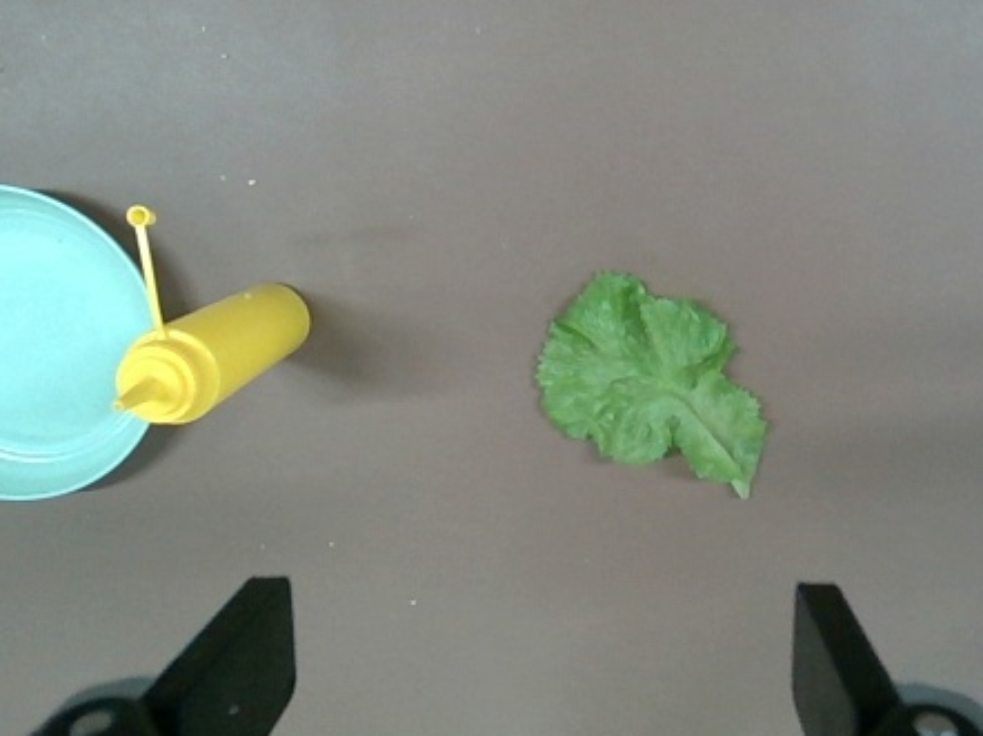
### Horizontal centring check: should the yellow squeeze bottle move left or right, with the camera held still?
Right

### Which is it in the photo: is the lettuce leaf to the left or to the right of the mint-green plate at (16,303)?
Right

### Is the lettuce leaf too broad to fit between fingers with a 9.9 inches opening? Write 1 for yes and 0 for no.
0

